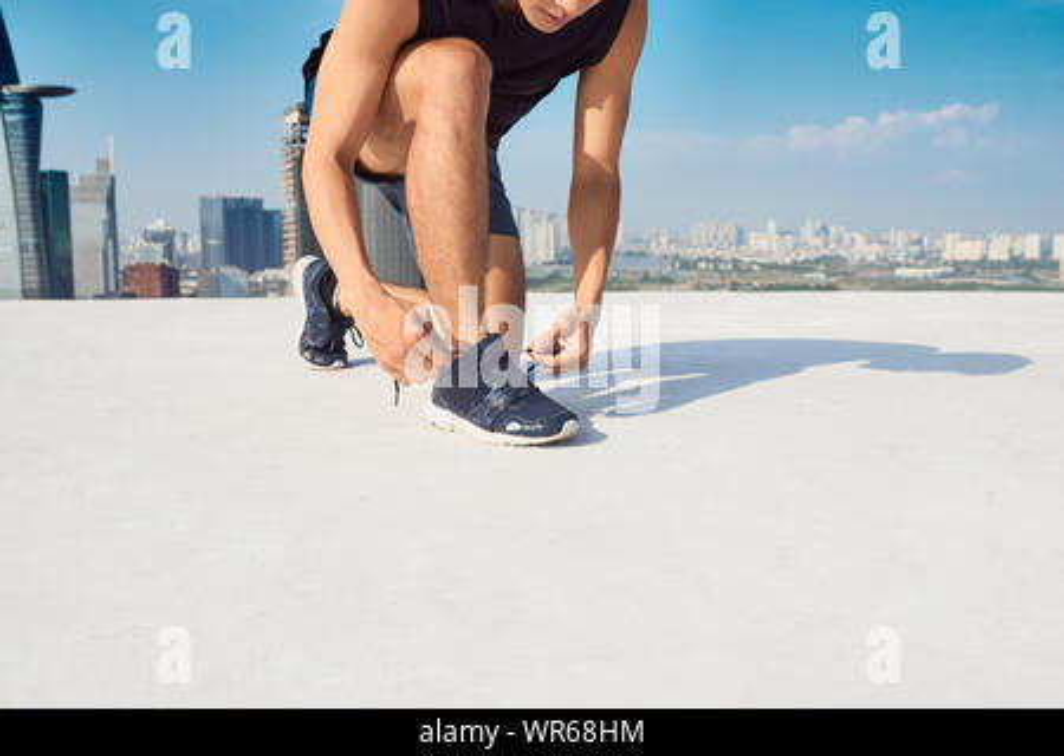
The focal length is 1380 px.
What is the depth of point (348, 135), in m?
1.908
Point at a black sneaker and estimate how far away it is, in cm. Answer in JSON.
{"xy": [497, 402], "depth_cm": 195.6}
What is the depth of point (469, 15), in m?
2.083
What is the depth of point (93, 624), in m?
1.396
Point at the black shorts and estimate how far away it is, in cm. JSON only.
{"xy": [400, 190], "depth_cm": 235.8}
